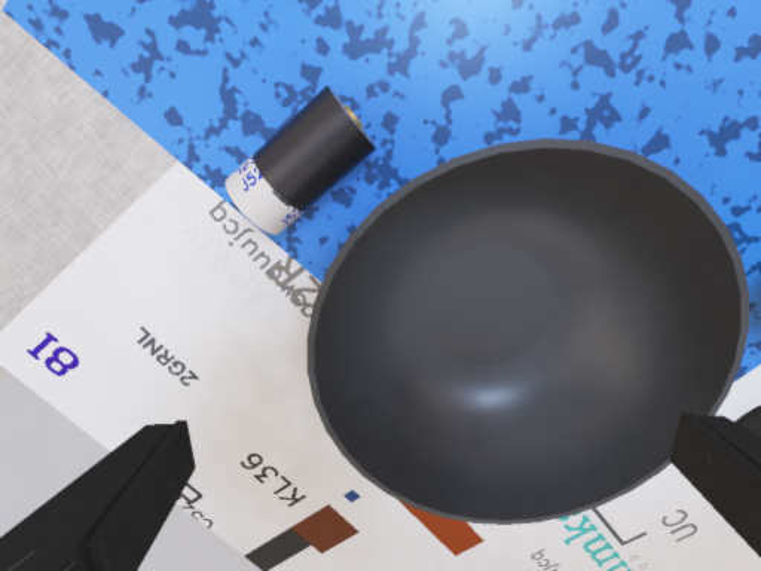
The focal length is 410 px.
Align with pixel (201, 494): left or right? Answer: left
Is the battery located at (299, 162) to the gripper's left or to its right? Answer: left
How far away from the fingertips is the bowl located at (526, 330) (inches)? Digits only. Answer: 6.4
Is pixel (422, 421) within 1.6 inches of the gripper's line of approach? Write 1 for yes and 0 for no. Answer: 0
